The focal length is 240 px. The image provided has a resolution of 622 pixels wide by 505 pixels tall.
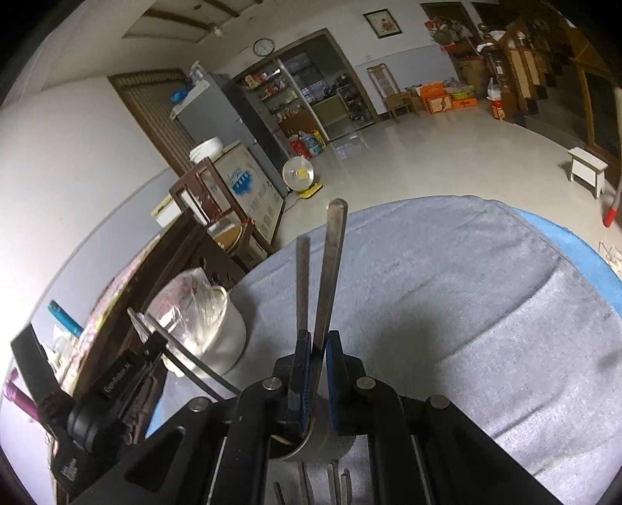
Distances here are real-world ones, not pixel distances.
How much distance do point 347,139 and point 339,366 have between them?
4147 mm

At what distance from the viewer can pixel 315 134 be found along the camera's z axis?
350.0 centimetres

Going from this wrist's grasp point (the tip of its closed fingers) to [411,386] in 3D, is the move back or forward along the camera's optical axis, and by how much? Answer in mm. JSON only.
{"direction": "forward", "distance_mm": 93}

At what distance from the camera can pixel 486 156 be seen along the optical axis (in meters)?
1.413

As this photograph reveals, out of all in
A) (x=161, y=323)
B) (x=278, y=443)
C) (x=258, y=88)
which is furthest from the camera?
(x=258, y=88)

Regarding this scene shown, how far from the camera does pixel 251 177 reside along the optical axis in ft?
6.535

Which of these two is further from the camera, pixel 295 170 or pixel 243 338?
pixel 295 170

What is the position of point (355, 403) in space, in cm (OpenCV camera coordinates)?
(1.4, 4.6, 7.6)

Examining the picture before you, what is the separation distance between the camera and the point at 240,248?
1.215 m

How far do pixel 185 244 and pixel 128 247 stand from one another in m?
1.105

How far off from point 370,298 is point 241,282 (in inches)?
13.27

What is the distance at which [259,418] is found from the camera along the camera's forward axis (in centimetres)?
6.3

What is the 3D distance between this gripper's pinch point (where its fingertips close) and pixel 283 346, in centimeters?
24.5

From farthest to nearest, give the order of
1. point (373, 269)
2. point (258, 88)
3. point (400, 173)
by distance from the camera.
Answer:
point (258, 88), point (400, 173), point (373, 269)

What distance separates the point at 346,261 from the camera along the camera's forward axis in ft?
1.381

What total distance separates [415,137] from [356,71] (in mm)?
1854

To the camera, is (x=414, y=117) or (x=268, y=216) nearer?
(x=268, y=216)

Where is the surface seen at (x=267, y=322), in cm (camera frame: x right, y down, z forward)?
(-8.5, 8.7, 41.3)

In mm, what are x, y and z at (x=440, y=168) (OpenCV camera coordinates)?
(1026, -869, 1632)

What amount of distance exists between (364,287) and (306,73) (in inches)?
178.94

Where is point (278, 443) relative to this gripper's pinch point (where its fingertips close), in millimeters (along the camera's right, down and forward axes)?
(-30, 93, 19)

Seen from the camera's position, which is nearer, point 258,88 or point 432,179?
point 432,179

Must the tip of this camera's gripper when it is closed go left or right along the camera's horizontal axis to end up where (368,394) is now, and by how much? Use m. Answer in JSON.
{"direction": "right", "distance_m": 0.017}

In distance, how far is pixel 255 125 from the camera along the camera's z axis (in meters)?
2.337

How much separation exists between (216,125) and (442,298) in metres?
2.733

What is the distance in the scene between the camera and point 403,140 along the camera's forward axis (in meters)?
2.388

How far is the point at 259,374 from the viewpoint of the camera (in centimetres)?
33.7
